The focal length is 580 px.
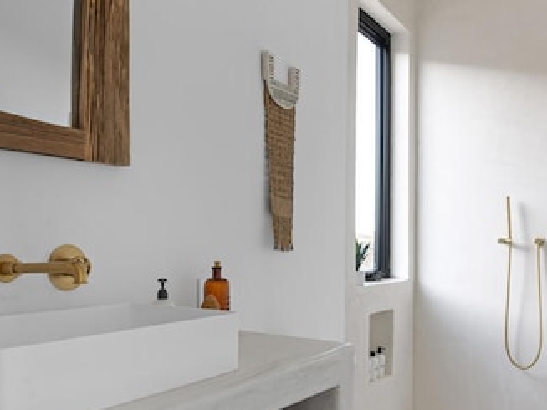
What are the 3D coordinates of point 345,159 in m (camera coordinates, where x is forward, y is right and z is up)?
(2.22, 0.27, 0.17)

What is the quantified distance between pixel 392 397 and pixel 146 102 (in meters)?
2.29

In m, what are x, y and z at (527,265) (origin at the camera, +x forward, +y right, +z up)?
(2.98, 1.33, -0.32)

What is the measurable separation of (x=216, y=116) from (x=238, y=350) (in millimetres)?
702

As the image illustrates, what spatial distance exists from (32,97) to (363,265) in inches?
89.2

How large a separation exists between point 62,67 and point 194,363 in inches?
25.5

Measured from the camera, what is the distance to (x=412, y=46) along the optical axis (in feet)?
11.0

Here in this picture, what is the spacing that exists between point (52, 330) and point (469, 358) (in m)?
2.59

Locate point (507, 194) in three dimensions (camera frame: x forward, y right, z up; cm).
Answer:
(307, 125, 5)

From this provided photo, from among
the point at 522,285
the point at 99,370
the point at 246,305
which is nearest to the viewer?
the point at 99,370

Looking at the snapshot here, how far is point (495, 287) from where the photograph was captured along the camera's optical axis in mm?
3065

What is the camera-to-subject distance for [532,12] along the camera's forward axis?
3074mm

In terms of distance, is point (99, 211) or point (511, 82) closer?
point (99, 211)

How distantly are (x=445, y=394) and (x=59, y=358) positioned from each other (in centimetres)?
287

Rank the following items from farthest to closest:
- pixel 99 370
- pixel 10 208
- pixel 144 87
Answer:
pixel 144 87, pixel 10 208, pixel 99 370

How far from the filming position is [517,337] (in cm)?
299

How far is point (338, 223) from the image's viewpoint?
2.16 metres

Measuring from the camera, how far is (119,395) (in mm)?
797

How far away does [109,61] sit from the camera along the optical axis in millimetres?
1238

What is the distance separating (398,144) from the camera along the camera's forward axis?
10.9ft

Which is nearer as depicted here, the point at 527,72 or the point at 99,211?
the point at 99,211

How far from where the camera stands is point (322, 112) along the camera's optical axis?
6.81ft
